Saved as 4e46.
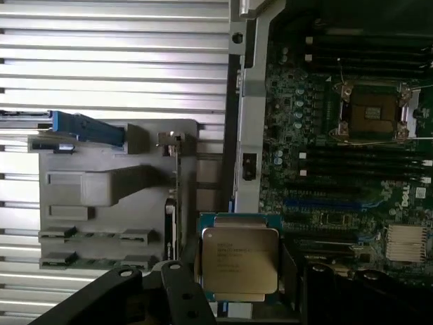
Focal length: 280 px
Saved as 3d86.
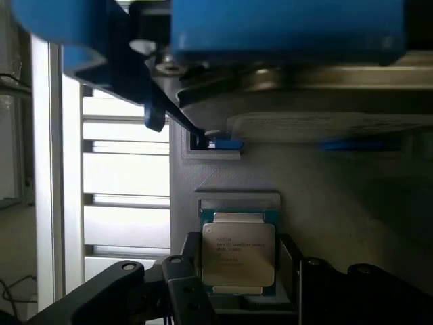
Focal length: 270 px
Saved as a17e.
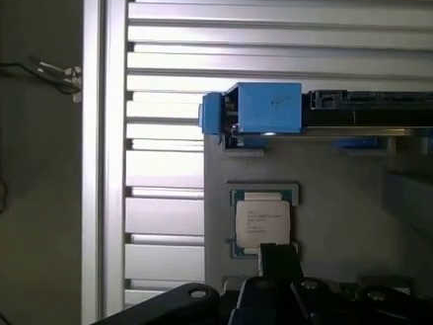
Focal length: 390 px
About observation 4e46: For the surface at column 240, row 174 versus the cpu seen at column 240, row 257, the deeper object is the surface at column 240, row 174.
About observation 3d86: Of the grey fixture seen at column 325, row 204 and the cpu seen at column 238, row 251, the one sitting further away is the grey fixture.
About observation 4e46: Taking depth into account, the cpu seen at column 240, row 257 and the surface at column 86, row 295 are 2.8 inches apart.
